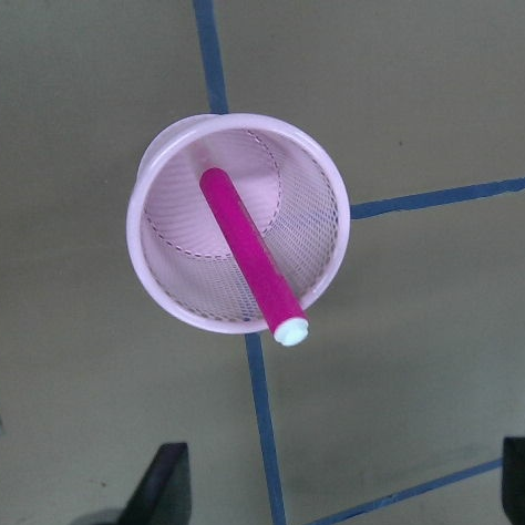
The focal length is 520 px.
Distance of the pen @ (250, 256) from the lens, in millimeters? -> Somewhere near 223 mm.
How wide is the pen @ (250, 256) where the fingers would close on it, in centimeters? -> About 1.4 cm.
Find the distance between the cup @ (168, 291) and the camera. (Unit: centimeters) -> It's 21.2 cm away.
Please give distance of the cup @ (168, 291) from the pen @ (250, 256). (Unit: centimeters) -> Roughly 3.7 cm in a straight line.
